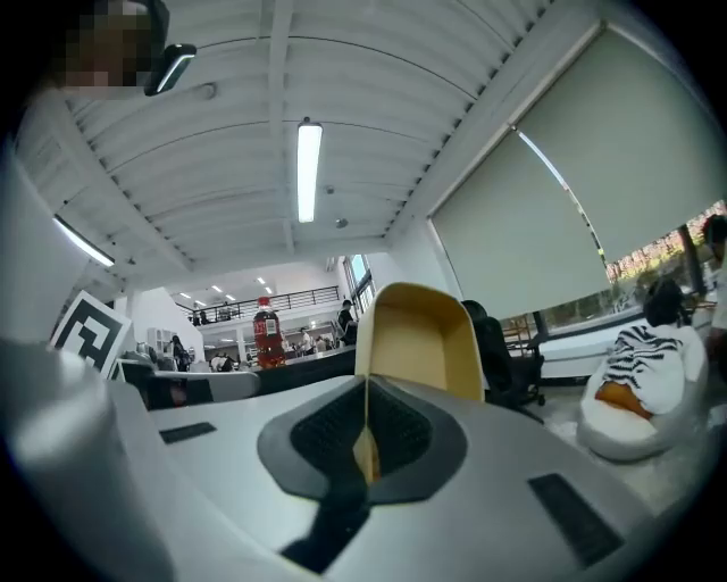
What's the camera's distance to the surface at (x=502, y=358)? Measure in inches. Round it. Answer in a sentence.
From the lens, the surface at (x=502, y=358) is about 32 inches away.
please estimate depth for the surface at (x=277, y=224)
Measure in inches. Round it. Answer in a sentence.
From the lens, the surface at (x=277, y=224) is about 88 inches away.
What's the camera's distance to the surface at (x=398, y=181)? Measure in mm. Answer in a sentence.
The surface at (x=398, y=181) has a depth from the camera of 2120 millimetres.
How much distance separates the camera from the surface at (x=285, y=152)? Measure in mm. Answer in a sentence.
The surface at (x=285, y=152) sits 1314 millimetres from the camera.
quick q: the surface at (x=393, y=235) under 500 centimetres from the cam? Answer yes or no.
yes
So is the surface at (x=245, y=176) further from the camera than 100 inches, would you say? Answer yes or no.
no
